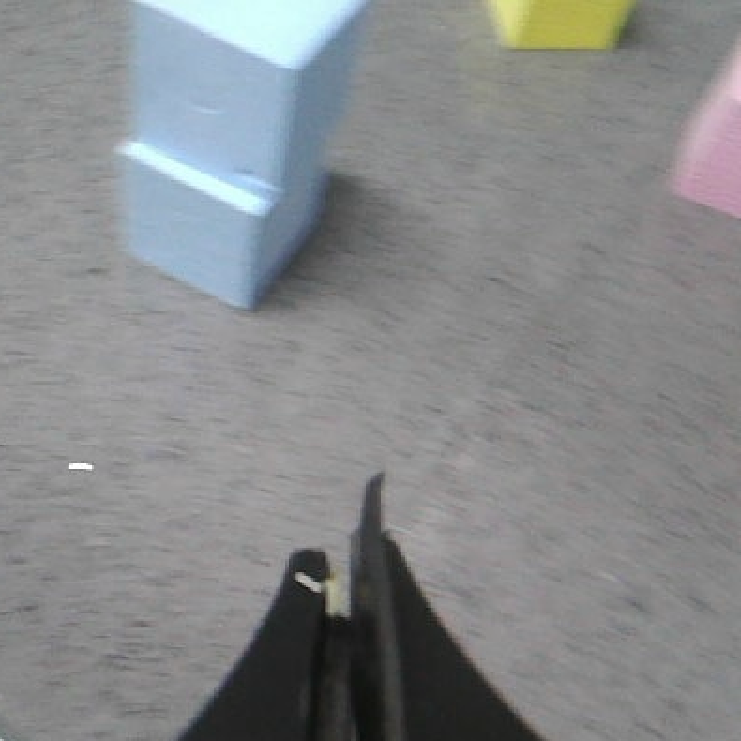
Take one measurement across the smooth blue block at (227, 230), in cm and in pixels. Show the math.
Actual size ≈ 7.6 cm
Edge pixels: (124, 215), (302, 242)
Size in the image = √((302 − 124)² + (242 − 215)²) = 180 px
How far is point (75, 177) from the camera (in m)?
0.414
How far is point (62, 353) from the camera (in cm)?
36.0
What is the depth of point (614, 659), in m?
0.318
